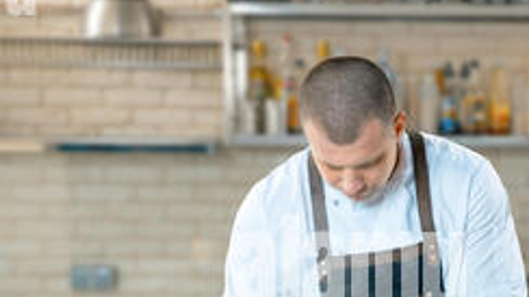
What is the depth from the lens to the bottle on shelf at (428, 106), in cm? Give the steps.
Edges: (431, 72), (426, 132)
Actual size across the line of sight ≈ 25.8 cm
Size in the image = √((431 − 426)² + (132 − 72)²) = 60 px
Focal length ≈ 1090 px
Distance from the camera = focal length × actual size / size in the image = 1090 × 25.8 / 60 = 468.7 cm
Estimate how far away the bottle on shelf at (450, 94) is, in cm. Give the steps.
Edges: (447, 62), (449, 135)
Actual size across the line of sight ≈ 31.6 cm
Size in the image = √((449 − 447)² + (135 − 62)²) = 73 px
Distance from the camera = focal length × actual size / size in the image = 1090 × 31.6 / 73 = 471.8 cm
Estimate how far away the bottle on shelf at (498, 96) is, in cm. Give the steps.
Edges: (497, 66), (501, 134)
Actual size across the line of sight ≈ 29.8 cm
Size in the image = √((501 − 497)² + (134 − 66)²) = 68 px
Distance from the camera = focal length × actual size / size in the image = 1090 × 29.8 / 68 = 477.7 cm
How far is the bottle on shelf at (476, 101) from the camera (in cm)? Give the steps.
Edges: (474, 60), (474, 134)
Actual size across the line of sight ≈ 32.1 cm
Size in the image = 134 − 60 = 74 px
Distance from the camera = focal length × actual size / size in the image = 1090 × 32.1 / 74 = 472.8 cm
